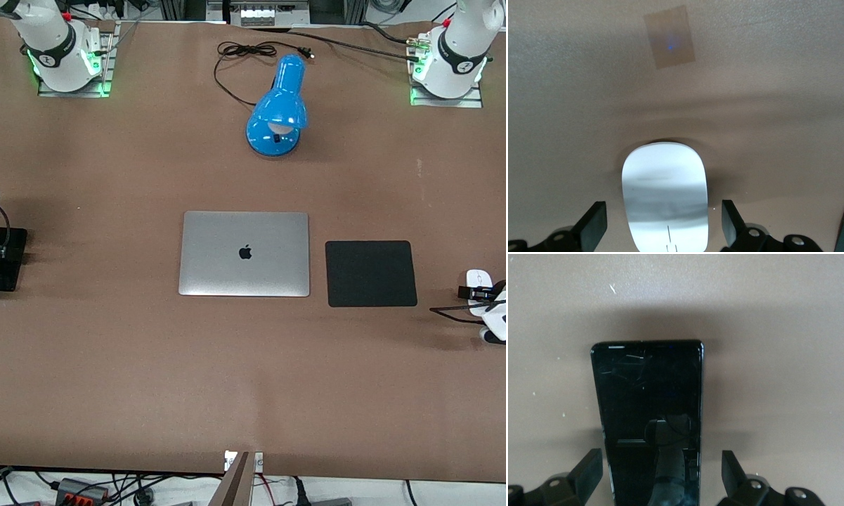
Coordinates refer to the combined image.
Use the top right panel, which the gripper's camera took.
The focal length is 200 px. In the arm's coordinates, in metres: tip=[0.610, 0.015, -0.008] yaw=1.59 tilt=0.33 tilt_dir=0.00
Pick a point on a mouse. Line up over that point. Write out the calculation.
Mouse: at (665, 194)
Where the gripper would land: (664, 205)
Gap right in the image ≈ 0.002 m
Gap up in the image ≈ 0.023 m
Image right, in the arm's axes = (cos(yaw), sin(yaw)) = (cos(1.59), sin(1.59)) = (-0.019, 1.000)
Image up, in the arm's axes = (-sin(yaw), cos(yaw)) = (-1.000, -0.019)
Move = gap right * image right + gap up * image up = 0.002 * (-0.019, 1.000) + 0.023 * (-1.000, -0.019) = (-0.023, 0.002) m
Goal = tip + move = (0.610, 0.015) + (-0.023, 0.002) = (0.587, 0.017) m
Distance to move = sqrt((-0.023)^2 + 0.002^2) = 0.023 m
Lined up already (within 0.02 m)? 0.023 >= 0.02, so no
